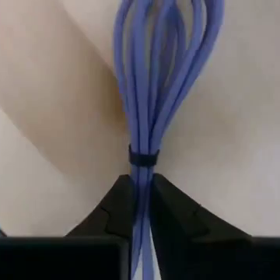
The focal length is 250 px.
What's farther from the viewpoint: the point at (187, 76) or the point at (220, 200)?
The point at (220, 200).
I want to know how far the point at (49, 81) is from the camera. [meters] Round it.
0.10 metres.
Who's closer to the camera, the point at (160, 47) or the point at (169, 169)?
The point at (160, 47).
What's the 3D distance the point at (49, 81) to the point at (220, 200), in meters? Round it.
0.09 metres.
